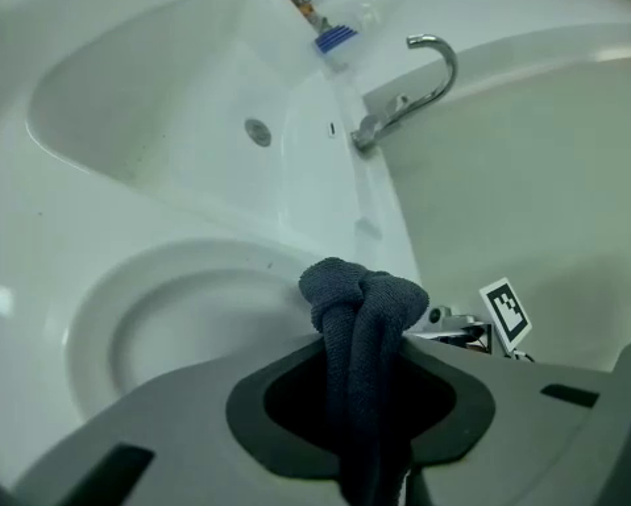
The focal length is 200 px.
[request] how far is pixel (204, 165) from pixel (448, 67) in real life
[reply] 45.2 cm
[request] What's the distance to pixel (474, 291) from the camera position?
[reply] 39.4 cm
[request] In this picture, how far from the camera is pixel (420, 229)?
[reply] 50.5 cm
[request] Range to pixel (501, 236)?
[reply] 37.3 cm
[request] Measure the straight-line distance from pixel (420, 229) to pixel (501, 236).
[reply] 21.8 cm
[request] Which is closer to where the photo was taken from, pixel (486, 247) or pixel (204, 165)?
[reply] Pixel (204, 165)
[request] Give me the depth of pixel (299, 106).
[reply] 44.8 cm
